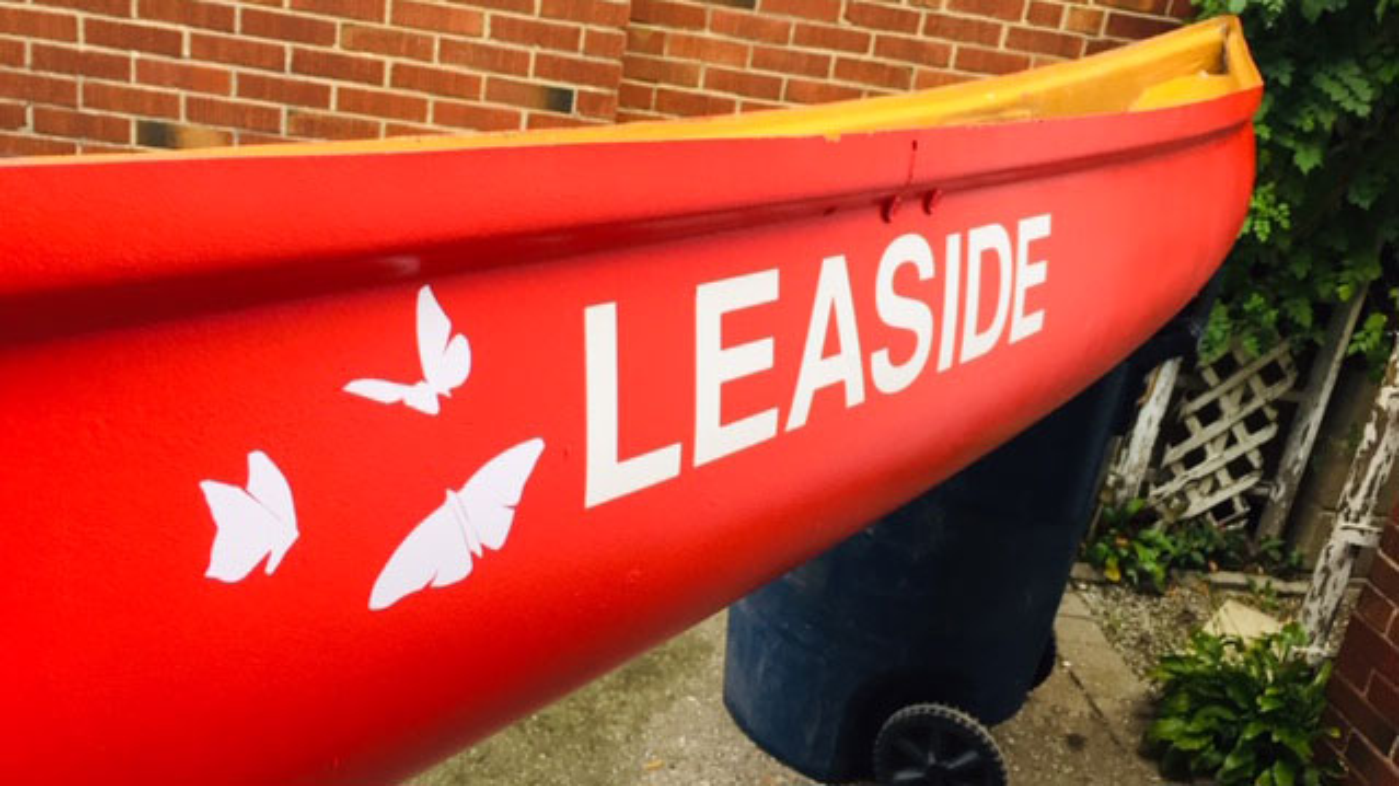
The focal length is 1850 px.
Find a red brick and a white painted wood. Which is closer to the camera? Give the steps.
Red brick: pixel (79, 62), depth ≈ 365.4 cm
White painted wood: pixel (1310, 417), depth ≈ 419.5 cm
Comparison: 365.4 < 419.5
Closer to the camera: red brick
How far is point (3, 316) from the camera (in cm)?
188.8
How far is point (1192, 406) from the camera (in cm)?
428.2
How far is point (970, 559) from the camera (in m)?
3.17
